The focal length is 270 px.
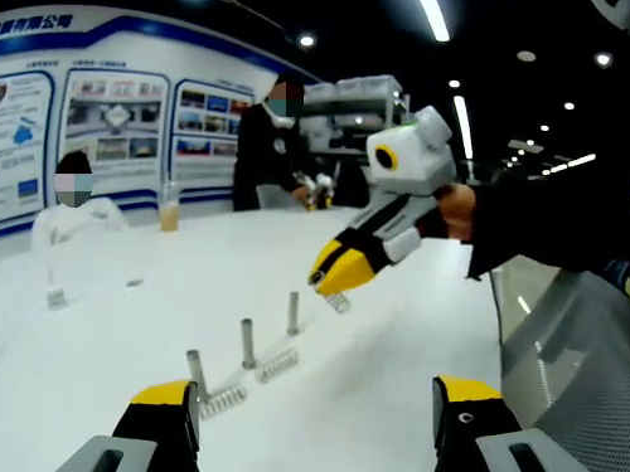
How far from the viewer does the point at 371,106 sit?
96.75 inches

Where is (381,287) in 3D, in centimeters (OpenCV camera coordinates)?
(13.1, 10.1, 50.9)

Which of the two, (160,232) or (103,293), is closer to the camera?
(103,293)

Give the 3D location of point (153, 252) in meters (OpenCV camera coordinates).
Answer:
(-0.436, 0.037, 0.624)

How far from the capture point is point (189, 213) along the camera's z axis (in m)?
2.309

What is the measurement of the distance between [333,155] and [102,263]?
234.4 centimetres

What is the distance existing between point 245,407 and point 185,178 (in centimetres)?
238.6

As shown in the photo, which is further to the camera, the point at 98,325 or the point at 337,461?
the point at 98,325

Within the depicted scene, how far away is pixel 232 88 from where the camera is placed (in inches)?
92.57

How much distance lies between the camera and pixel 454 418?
6.3cm

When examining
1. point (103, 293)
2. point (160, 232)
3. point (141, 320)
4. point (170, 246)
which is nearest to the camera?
point (141, 320)

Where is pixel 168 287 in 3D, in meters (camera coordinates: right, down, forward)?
(-0.270, 0.091, 0.431)

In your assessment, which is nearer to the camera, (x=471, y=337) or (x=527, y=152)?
(x=471, y=337)

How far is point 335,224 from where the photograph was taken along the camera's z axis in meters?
1.191

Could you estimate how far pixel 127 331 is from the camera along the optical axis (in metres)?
0.281

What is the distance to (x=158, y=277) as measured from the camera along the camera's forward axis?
466 millimetres

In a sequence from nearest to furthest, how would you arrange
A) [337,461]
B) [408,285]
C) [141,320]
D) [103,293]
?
[337,461] → [141,320] → [103,293] → [408,285]

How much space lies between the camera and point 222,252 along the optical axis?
66.4 centimetres

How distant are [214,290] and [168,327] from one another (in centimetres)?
13.8

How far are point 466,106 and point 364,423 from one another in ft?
16.776

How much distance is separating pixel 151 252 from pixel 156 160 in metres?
1.722

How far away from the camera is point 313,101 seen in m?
2.626

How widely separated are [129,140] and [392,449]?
7.728 ft
